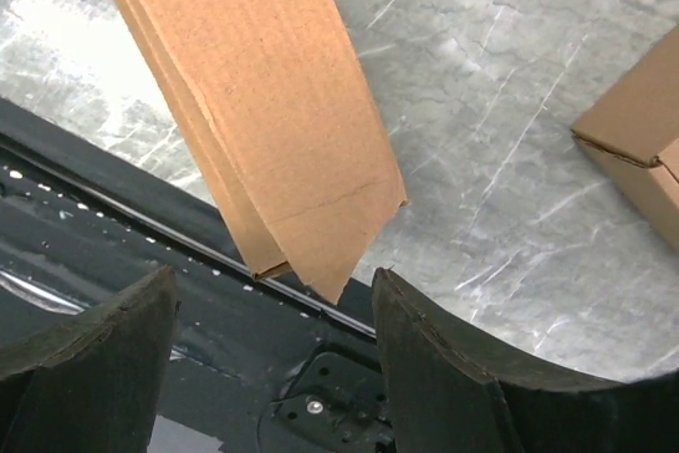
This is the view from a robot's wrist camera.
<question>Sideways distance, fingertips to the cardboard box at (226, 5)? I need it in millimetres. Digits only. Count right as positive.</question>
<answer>-14</answer>
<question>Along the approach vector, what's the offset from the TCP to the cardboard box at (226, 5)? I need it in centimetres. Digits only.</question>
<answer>5.7</answer>
